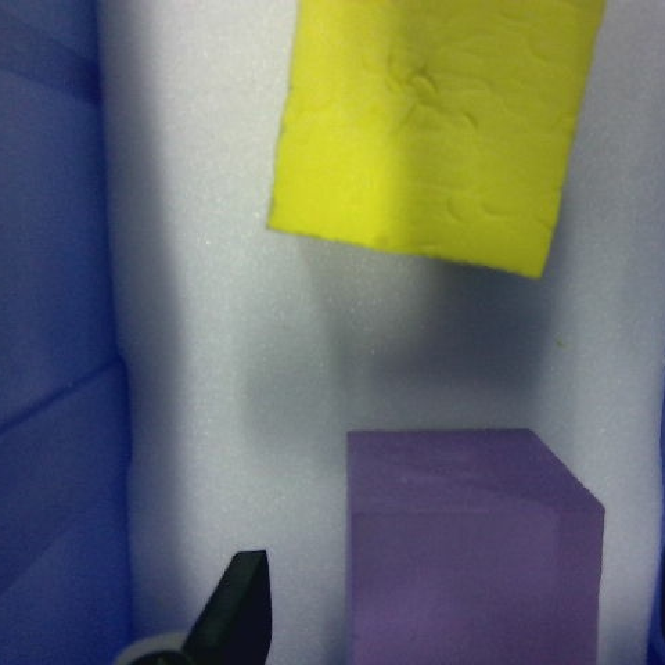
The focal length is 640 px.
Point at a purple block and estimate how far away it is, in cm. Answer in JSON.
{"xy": [475, 542], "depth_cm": 14.6}
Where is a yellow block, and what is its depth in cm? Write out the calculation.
Pixel: (431, 128)
Opposite edges: (289, 88), (571, 140)
Span in pixels = sqrt((571 - 289)^2 + (140 - 88)^2) = 287 px
True span: about 5.7 cm
Depth = focal length * true span / span in pixels = 640 * 5.7 / 287 = 12.7 cm
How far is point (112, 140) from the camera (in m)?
0.177
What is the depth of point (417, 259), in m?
0.190
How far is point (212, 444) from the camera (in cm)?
19.3
